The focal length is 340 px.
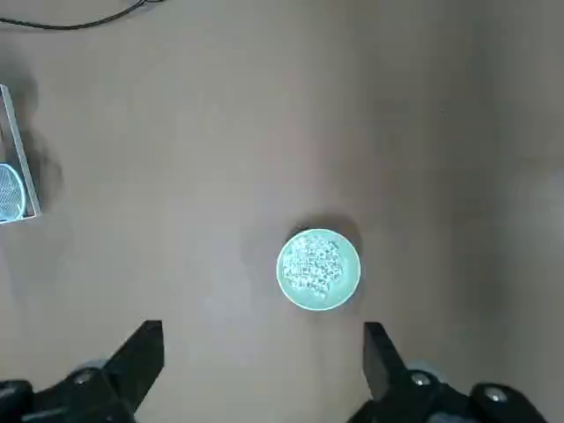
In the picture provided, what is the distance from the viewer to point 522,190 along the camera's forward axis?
1.911 ft

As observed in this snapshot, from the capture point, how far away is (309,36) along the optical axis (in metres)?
0.565

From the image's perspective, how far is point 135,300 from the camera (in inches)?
24.38

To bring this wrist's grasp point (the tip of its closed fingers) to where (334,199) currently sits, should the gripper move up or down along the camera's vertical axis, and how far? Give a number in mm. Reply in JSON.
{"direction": "up", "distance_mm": 80}

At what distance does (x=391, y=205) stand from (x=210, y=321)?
0.383m

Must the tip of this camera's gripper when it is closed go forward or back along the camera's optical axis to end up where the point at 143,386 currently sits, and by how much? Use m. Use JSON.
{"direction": "back", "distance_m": 0.034}

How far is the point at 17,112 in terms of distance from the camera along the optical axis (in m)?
0.590

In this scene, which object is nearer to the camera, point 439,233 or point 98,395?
point 98,395

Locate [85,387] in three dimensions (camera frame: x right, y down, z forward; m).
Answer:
(-0.054, 0.047, 0.092)

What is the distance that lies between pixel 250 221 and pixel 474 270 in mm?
403

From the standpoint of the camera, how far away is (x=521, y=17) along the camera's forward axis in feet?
1.819

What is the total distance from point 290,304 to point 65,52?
0.583 metres

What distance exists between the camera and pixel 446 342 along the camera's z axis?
0.612 m

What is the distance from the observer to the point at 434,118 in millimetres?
574

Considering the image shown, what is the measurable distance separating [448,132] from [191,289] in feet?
1.715

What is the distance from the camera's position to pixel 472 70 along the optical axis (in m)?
0.564

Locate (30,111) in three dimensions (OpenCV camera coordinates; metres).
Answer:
(-0.440, -0.183, 0.589)

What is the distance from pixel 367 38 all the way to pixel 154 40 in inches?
14.07

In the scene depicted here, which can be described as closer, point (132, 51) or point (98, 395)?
point (98, 395)

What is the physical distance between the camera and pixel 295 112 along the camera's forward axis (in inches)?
22.77

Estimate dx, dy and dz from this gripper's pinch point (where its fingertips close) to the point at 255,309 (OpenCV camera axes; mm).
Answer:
(-43, 117, 459)

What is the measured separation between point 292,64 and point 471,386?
655 millimetres

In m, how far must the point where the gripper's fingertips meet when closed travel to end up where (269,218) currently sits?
0.445

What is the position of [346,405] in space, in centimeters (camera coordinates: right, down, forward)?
(11.7, 35.2, 63.0)

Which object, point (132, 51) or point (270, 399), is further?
point (270, 399)
